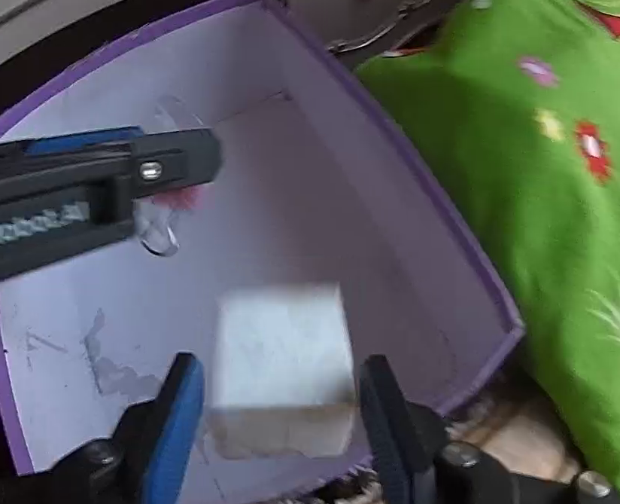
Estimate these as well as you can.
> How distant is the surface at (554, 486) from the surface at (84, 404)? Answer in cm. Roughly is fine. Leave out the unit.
29
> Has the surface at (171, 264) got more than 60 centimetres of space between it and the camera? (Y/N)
N
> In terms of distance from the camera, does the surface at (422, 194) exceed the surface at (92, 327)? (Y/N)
N
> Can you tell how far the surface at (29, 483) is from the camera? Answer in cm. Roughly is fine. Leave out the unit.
7
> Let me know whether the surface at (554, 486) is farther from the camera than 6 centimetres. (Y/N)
Y
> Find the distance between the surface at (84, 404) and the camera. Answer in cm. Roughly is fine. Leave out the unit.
28
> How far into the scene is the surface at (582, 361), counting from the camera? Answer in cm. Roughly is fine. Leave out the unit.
17
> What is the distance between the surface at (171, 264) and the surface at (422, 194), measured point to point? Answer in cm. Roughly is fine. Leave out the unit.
20
